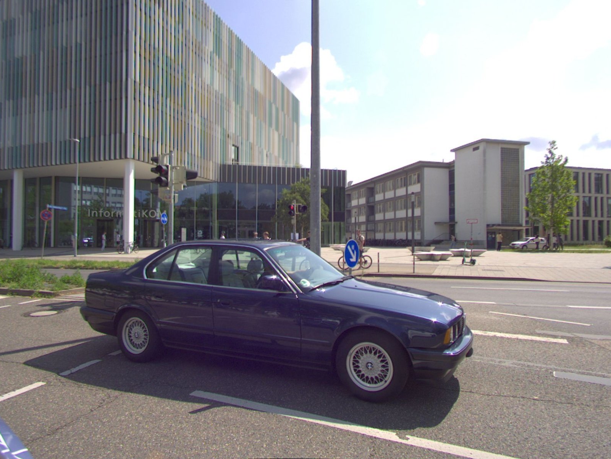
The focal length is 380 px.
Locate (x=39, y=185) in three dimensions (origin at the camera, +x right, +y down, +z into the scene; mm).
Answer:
(-30394, -4890, 42425)

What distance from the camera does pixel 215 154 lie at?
4575 centimetres

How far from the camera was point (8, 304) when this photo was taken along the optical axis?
8.24 meters

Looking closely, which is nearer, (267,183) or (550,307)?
(550,307)

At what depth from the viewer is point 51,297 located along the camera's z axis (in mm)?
8840

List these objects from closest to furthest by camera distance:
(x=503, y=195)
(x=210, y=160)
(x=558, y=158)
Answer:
(x=558, y=158)
(x=210, y=160)
(x=503, y=195)

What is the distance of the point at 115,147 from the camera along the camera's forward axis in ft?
109

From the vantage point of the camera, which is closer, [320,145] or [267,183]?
[320,145]

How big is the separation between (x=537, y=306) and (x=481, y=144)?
43450mm

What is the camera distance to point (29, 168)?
36093 mm

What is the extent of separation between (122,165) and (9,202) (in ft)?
66.4

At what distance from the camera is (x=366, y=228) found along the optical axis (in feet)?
227

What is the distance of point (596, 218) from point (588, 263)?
55.3m

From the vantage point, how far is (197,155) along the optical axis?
4212cm

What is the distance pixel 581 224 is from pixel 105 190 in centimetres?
7162

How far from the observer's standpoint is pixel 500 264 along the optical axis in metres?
20.8

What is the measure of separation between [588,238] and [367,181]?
37.3 m

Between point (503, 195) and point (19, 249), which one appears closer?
point (19, 249)

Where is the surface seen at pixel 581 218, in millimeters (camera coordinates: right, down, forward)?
(45178, -1793, 64408)

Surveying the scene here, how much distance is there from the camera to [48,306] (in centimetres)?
802

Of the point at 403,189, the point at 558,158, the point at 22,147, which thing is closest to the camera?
the point at 558,158

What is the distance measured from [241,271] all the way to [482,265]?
18.3 m

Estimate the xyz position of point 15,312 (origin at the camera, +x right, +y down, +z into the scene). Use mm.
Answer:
(-5725, 1582, 7296)
